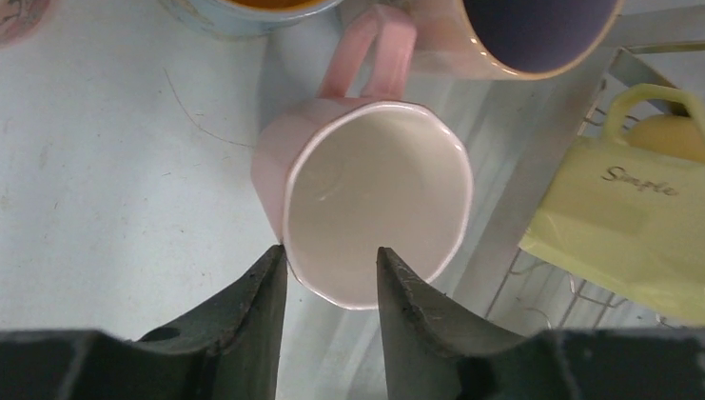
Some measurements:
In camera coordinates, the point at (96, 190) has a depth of 219 mm.
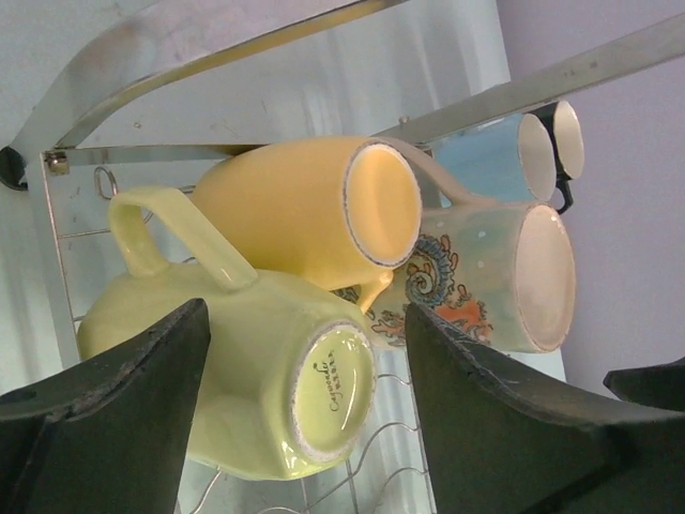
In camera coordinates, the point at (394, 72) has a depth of 478 mm.
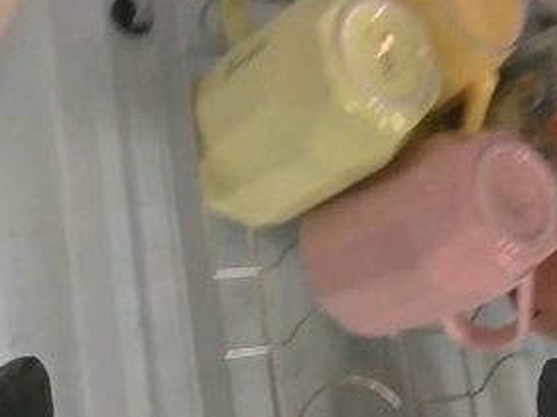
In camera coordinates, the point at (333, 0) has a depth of 336 mm.
